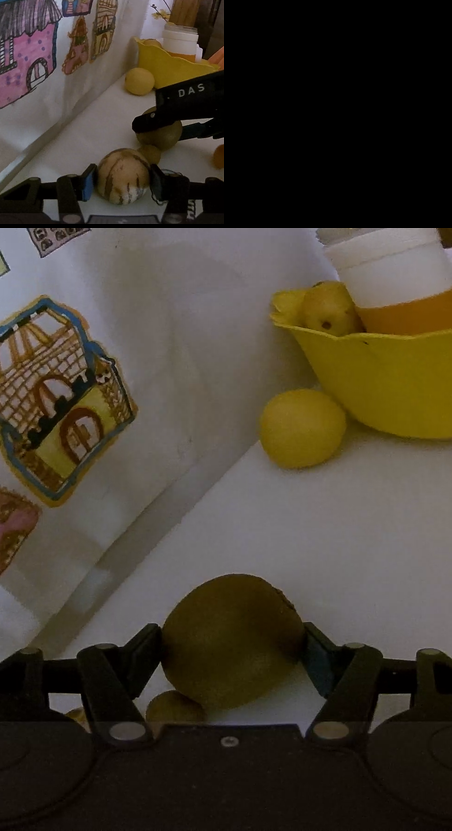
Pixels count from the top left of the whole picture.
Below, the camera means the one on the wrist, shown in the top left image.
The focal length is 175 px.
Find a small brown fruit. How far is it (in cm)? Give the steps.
Pixel: (150, 154)
Edge pixels: (142, 144), (159, 161)
Apparent size = √((159 - 142)² + (161 - 144)²) = 24 px
Physical size ≈ 2.7 cm
Depth = focal length · physical size / apparent size = 175 · 2.7 / 24 = 19.7 cm
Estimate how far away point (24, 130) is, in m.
0.13
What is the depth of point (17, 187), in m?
0.08
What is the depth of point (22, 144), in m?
0.13
